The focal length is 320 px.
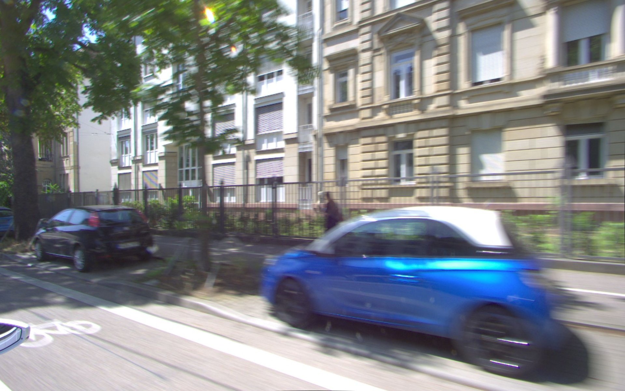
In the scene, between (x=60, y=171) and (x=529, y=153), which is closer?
(x=529, y=153)

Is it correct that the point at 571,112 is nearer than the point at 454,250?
No

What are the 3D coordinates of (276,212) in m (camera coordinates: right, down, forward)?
(-1.21, 0.34, 10.55)

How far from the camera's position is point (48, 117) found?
41.7 feet

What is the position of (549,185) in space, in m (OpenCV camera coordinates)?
(8.40, -0.54, 11.33)

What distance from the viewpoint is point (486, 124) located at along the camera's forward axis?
40.6ft

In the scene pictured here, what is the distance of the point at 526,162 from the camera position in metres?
11.7

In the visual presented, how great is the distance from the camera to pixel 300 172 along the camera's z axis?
17.4 m

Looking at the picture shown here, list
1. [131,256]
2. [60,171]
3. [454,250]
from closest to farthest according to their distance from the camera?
[454,250] → [131,256] → [60,171]

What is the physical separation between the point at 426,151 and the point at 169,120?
1059 cm

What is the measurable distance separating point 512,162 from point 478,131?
1713 mm

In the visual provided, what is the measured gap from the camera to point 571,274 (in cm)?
614

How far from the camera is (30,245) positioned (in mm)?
10323

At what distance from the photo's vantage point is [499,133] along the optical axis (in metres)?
12.4

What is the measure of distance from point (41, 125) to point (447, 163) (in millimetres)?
15576

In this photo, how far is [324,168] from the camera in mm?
16407

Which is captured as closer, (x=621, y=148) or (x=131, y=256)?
(x=131, y=256)

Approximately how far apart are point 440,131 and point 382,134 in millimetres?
2489

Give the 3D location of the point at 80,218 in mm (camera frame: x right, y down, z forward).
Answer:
(-5658, 399, 7775)

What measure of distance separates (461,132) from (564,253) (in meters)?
7.24

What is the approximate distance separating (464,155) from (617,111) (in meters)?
4.66

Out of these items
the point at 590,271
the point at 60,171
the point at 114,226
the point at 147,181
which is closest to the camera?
the point at 590,271

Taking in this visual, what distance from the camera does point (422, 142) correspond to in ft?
44.3
